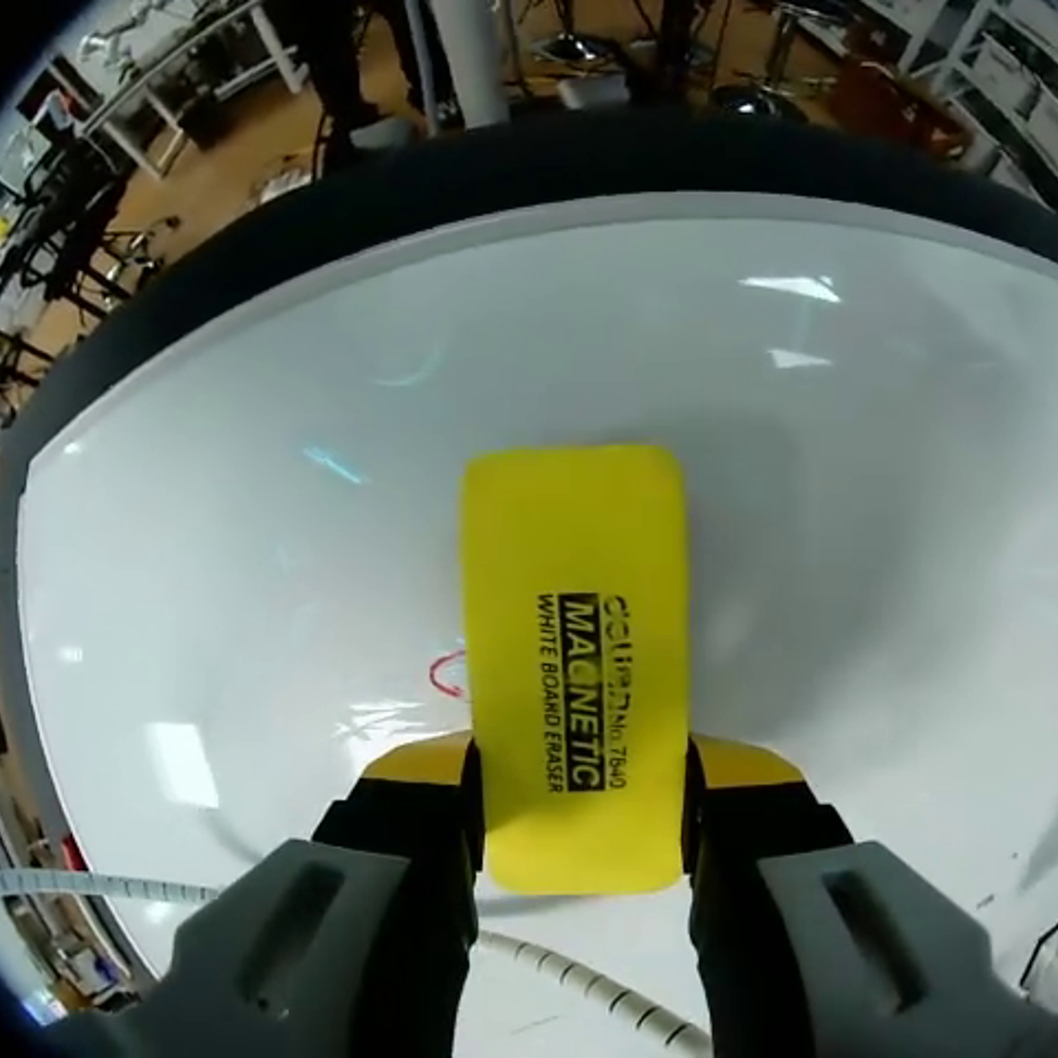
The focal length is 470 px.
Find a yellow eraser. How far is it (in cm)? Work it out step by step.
Position in the image: (574, 530)
Endpoints: (468, 670), (686, 670)
Apparent size = 686 - 468 = 218 px
Physical size ~ 4.3 cm
Distance = focal length * physical size / apparent size = 470 * 4.3 / 218 = 9.3 cm
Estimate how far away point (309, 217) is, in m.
0.144
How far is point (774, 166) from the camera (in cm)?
13.7
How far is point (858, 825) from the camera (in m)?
0.113
